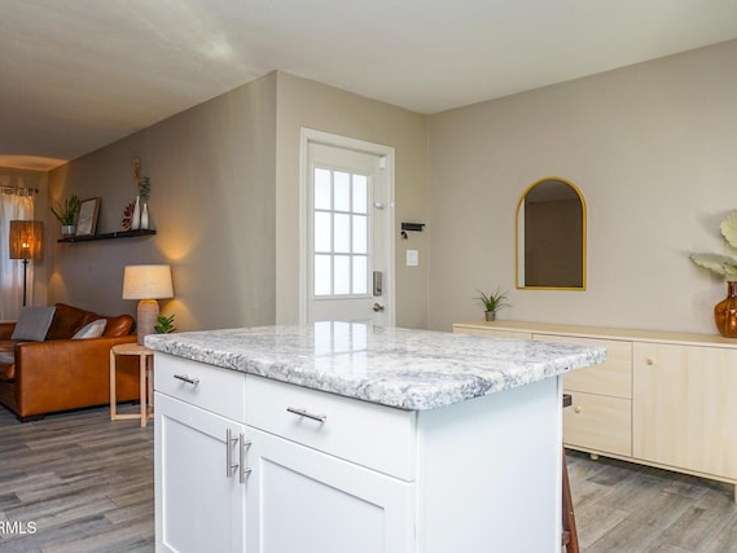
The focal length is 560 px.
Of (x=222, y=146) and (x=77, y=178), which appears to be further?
(x=77, y=178)

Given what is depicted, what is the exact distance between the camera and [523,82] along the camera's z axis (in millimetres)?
3852

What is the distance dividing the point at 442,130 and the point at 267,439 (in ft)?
12.0

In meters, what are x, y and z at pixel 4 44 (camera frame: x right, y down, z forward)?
(-2.08, -1.32, 3.14)

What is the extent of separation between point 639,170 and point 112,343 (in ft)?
13.2

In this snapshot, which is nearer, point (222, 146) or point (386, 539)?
point (386, 539)

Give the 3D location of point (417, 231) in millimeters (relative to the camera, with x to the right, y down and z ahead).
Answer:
(403, -372, 4591)

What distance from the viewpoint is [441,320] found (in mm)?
4611

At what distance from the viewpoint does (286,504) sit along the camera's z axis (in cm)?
135

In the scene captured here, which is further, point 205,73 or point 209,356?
point 205,73

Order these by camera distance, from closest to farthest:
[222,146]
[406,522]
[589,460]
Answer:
[406,522] → [589,460] → [222,146]

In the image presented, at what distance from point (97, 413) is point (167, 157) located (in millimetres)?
2168

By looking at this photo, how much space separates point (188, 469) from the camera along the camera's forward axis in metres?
1.72

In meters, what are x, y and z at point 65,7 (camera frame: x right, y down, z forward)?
(-1.48, -1.32, 2.70)

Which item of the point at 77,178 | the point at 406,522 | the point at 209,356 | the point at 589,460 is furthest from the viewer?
the point at 77,178

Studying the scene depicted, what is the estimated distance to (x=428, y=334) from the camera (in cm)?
196

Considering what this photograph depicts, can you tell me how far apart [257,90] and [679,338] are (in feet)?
9.86

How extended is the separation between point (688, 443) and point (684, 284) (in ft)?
3.07

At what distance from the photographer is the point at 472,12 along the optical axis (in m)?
2.81

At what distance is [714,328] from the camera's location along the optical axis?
3220 millimetres

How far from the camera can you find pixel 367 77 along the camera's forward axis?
12.2 ft

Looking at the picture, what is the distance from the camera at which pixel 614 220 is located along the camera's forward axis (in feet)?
11.9

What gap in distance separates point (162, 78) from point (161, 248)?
1.58 meters
